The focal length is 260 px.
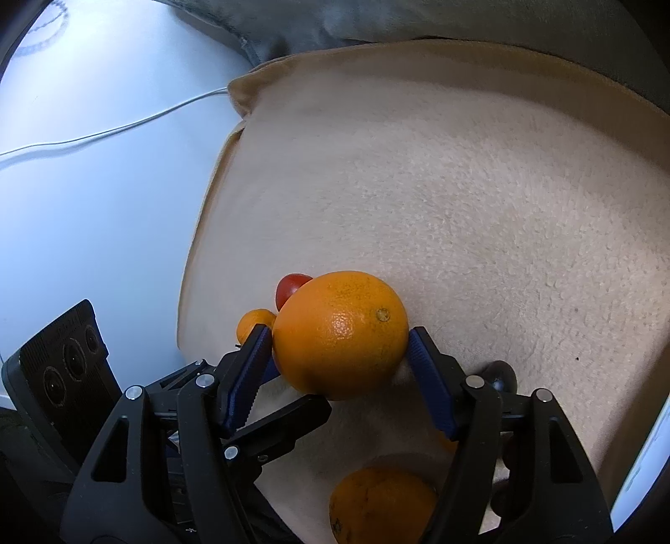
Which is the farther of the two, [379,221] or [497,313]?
[379,221]

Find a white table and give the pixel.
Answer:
(105,209)

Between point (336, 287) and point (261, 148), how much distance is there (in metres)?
0.201

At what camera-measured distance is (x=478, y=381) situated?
0.230ft

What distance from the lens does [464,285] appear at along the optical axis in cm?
11.5

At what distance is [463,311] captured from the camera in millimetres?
114

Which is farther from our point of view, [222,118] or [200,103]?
[222,118]

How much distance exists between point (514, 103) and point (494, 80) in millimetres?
20

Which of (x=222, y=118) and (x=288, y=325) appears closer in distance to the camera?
(x=288, y=325)

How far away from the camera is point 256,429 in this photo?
0.288ft

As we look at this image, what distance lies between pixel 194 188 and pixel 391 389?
1.011 ft

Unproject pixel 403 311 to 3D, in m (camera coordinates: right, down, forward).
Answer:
(0.030, 0.021, 0.113)

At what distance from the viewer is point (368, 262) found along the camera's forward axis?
0.497 ft

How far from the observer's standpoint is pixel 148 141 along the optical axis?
208 mm

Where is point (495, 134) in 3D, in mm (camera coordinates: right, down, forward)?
(83, -68, 104)

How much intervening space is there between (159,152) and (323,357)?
0.956 ft

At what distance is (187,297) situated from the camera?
0.327 meters

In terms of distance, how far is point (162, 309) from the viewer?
0.316 m

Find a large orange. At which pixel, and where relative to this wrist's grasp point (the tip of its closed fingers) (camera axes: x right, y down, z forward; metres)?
(339, 335), offset (0.000, -0.009, -0.033)
